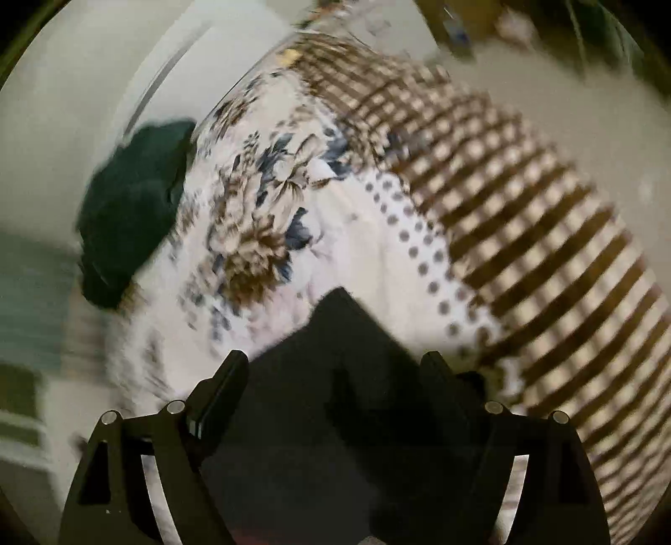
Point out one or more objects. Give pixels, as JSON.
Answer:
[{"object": "bedspread", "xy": [260, 201]}]

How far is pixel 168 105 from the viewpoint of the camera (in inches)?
22.10
